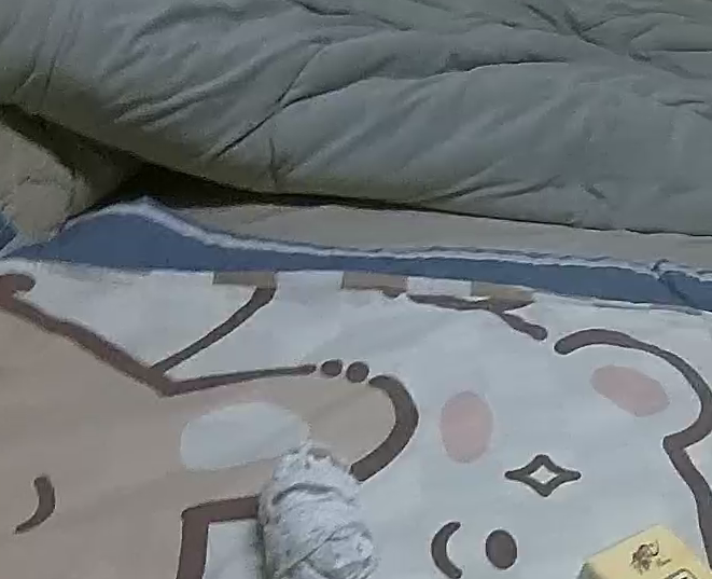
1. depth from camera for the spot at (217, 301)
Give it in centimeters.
48.7 cm
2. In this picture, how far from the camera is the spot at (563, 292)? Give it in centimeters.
53.7 cm
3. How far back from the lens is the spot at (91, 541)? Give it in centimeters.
34.0 cm
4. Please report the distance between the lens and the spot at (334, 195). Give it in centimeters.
67.6 cm
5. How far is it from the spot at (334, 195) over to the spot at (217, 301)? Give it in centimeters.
21.7 cm
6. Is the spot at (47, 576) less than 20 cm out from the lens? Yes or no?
No
